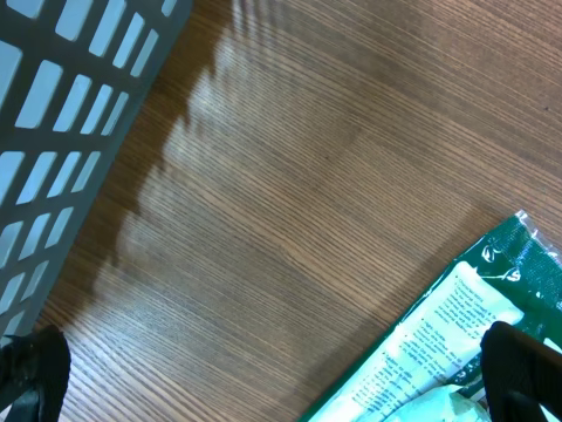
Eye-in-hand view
[request] how far between the spot at (521, 243) and the spot at (323, 283)
Report lengths in millimeters. Format: JSON
[reply] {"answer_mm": 129}
[request] How far does the spot at (542, 338) lie from the point of view of this shot? Report lengths in millimeters. Format: JSON
[reply] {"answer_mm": 240}
[request] The spot at (450, 118) is how far from the camera? Report lengths in millimeters. Format: JSON
[reply] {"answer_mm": 245}
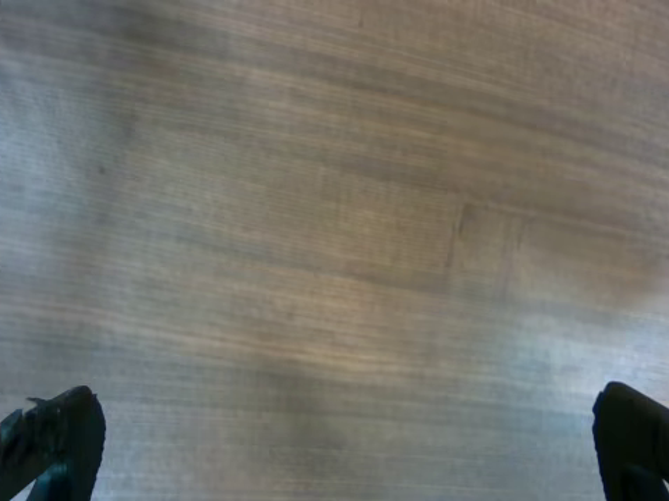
[request] how far between the spot at (424, 105) and the spot at (545, 202)
Report lengths in millimeters. Format: JSON
[reply] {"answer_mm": 88}
[request] How far does the spot at (424, 105) lie from the point of view of this shot? Report lengths in millimeters. Format: JSON
[reply] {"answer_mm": 234}
[request] The spot at (151, 455) is how far from the camera? Report lengths in millimeters. Format: JSON
[reply] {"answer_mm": 208}
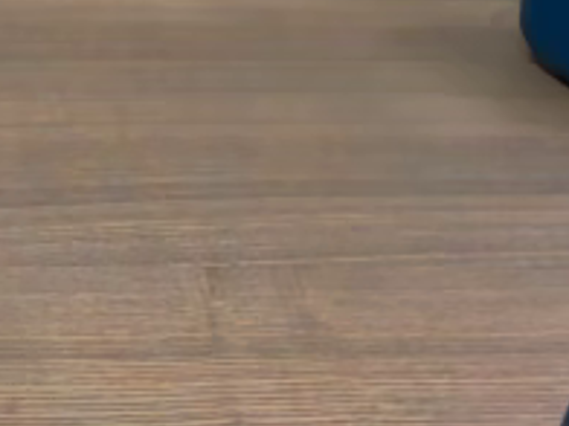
[request] how far between the spot at (18, 195) and the spot at (483, 131)
Report lengths in millimeters. Format: JSON
[reply] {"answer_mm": 246}
[request] How far does the spot at (361, 120) lie from the point of view of this shot? Report lengths in millimeters. Format: JSON
[reply] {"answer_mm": 512}
[request] The spot at (483, 131) is how far from the camera? Report lengths in millimeters. Format: JSON
[reply] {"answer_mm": 518}
